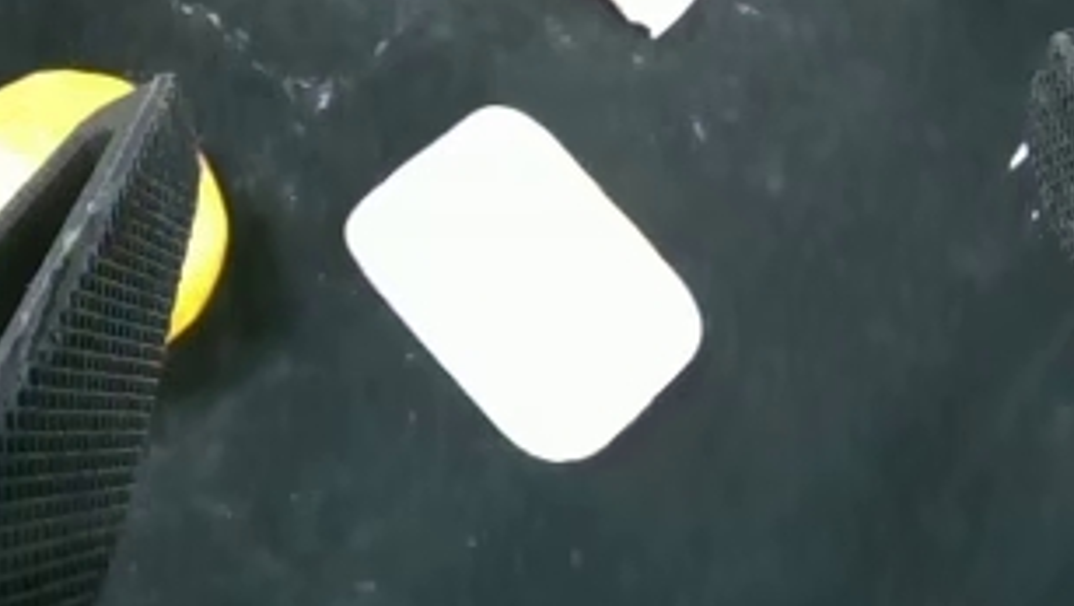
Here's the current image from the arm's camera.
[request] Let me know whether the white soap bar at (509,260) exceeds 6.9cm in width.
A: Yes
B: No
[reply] A: Yes
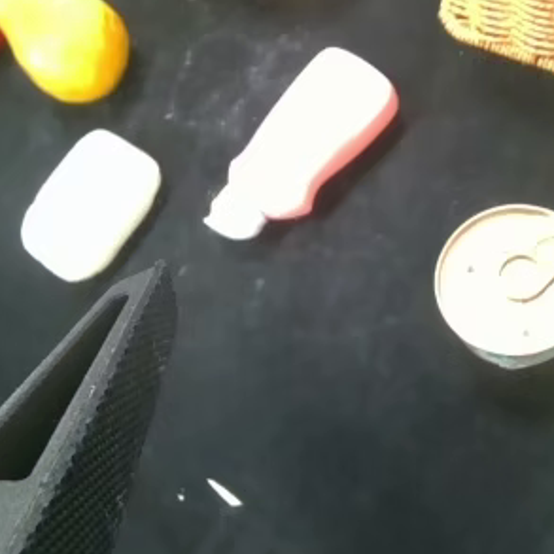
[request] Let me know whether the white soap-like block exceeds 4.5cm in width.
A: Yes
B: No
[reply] A: Yes
